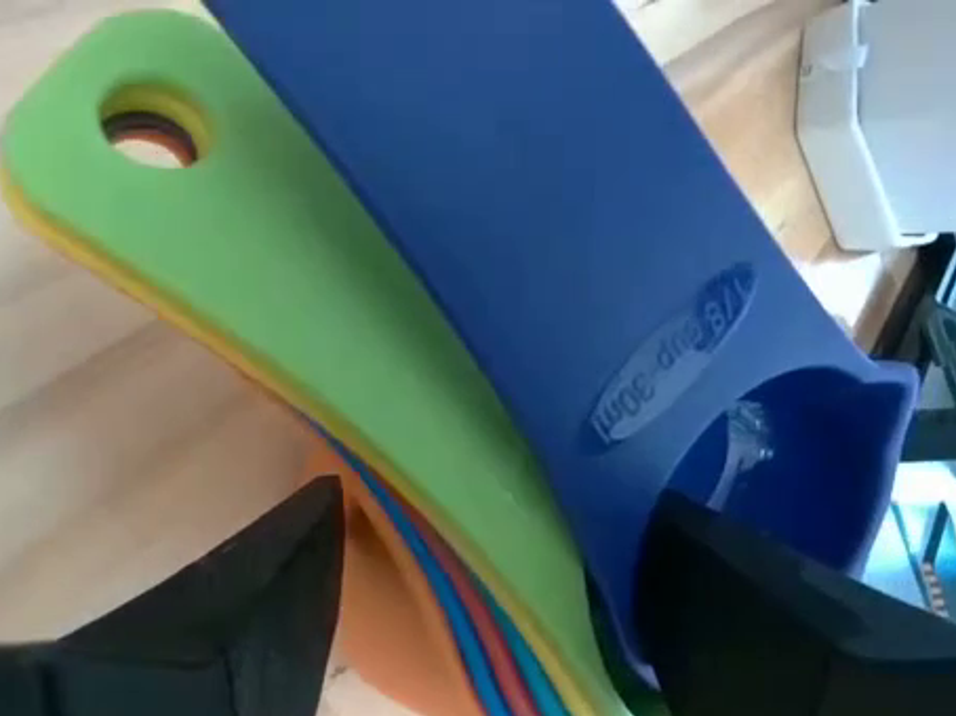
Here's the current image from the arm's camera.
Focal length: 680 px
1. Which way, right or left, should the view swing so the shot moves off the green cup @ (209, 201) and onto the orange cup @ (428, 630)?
right
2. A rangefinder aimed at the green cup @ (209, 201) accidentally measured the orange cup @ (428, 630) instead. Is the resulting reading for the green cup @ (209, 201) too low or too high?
too high
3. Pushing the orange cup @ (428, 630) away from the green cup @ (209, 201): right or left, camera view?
right
